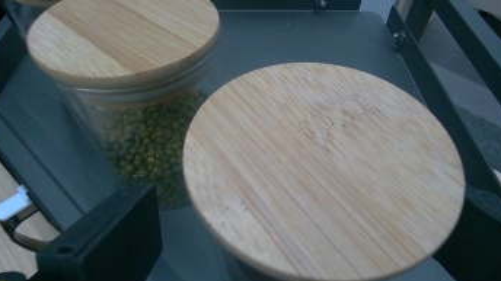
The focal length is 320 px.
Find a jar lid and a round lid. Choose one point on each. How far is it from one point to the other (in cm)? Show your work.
Jar lid: pixel (324, 175), depth ≈ 7.3 cm
Round lid: pixel (107, 44), depth ≈ 10.5 cm
Gap across the image ≈ 7.9 cm
Depth gap = 10.5 - 7.3 = 3.2 cm
Total distance = √(gap across the image² + depth gap²) = √(7.9² + 3.2²) = 8.5 cm
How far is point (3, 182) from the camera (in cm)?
30.9
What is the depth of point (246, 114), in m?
0.083
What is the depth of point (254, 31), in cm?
25.8
